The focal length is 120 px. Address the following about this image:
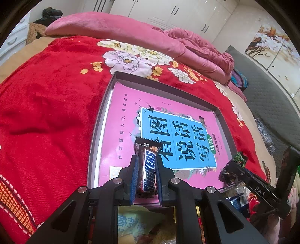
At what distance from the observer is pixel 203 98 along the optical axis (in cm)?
34.0

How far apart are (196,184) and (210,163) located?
64 mm

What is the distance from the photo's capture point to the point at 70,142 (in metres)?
0.130

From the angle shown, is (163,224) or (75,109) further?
(75,109)

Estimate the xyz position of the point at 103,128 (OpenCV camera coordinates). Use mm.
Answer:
(-64, -1, 159)

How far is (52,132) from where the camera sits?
0.127 meters

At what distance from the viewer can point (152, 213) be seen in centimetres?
10.0

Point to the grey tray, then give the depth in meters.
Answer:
(165, 86), 0.248 meters

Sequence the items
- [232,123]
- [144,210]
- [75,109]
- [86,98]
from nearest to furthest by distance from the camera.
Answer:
[144,210] < [75,109] < [86,98] < [232,123]

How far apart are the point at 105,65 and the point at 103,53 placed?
0.241 ft

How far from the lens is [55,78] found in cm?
16.3

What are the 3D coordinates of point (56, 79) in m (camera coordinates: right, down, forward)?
(-0.182, -0.097, 0.161)

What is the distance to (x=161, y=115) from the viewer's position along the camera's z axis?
224 mm

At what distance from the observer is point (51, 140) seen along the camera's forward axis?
12.1 centimetres

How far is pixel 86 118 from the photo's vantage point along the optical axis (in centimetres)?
15.3

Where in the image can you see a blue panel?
(176, 139)

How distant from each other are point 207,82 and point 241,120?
0.239m

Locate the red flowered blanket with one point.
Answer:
(47, 112)

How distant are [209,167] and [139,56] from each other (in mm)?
405
